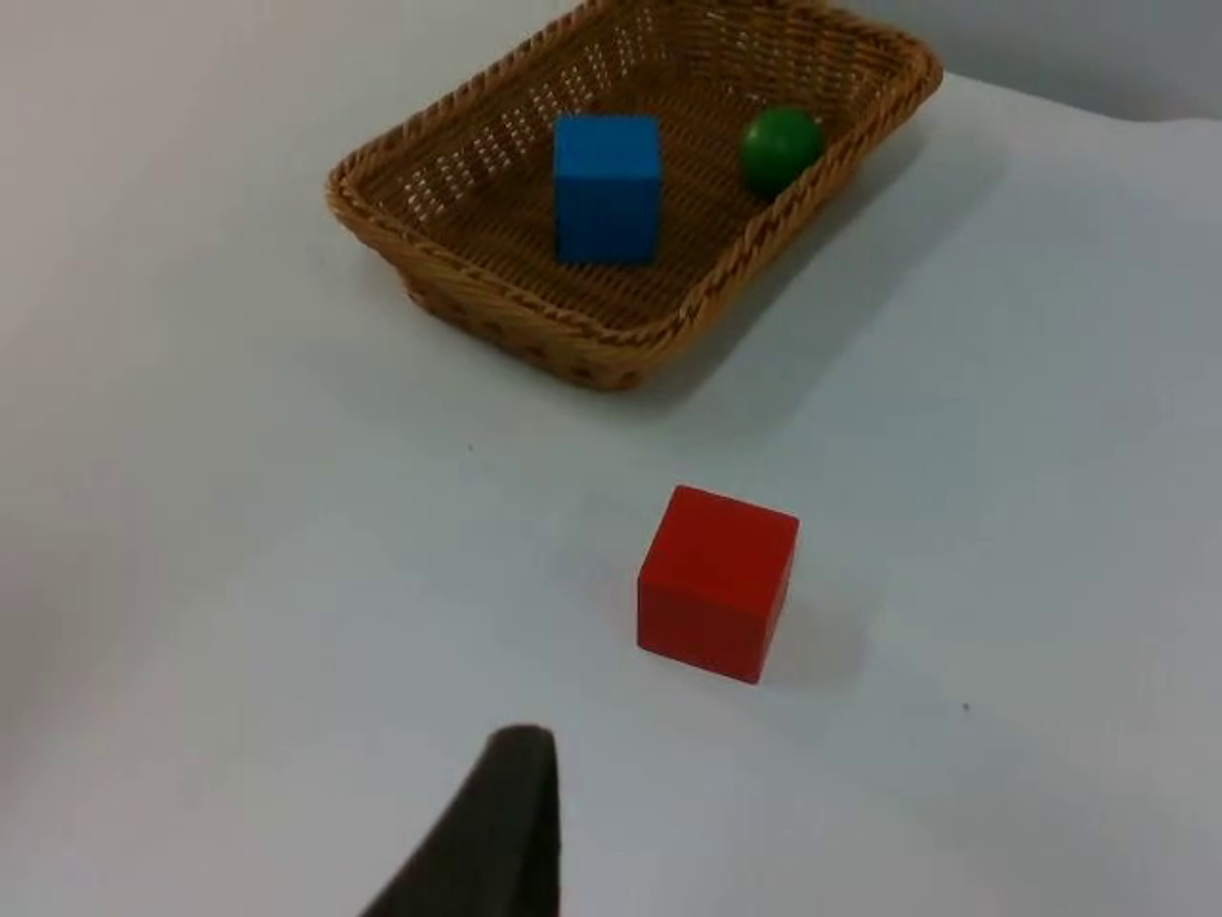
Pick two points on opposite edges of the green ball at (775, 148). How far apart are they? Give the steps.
True size ≈ 4.4 cm
Endpoints: (745, 179), (808, 116)
Size in pixels = √((808 − 745)² + (179 − 116)²) = 89 px
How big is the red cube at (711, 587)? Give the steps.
True size ≈ 6.5 cm
Endpoints: (688, 661), (738, 501)
Size in pixels = √((738 − 688)² + (661 − 501)²) = 168 px
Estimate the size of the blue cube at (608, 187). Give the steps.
True size ≈ 6.8 cm
Endpoints: (608, 117), (608, 262)
Size in pixels = 262 − 117 = 145 px
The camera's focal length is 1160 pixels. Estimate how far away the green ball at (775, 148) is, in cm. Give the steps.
Depth = focal length × true size ÷ size in pixels = 1160 × 4.4 ÷ 89 = 57.3 cm
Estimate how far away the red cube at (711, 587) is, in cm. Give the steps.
Depth = focal length × true size ÷ size in pixels = 1160 × 6.5 ÷ 168 = 44.9 cm
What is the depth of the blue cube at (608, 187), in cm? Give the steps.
Depth = focal length × true size ÷ size in pixels = 1160 × 6.8 ÷ 145 = 54.4 cm
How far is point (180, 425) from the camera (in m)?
0.53
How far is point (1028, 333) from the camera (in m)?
0.57
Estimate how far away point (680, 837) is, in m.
0.41
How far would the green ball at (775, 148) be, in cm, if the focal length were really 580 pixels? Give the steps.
Depth = focal length × true size ÷ size in pixels = 580 × 4.4 ÷ 89 = 28.7 cm
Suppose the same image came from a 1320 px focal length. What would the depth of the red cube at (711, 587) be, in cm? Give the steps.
Depth = focal length × true size ÷ size in pixels = 1320 × 6.5 ÷ 168 = 51.1 cm
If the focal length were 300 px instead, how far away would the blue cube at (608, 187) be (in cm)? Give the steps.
Depth = focal length × true size ÷ size in pixels = 300 × 6.8 ÷ 145 = 14.1 cm
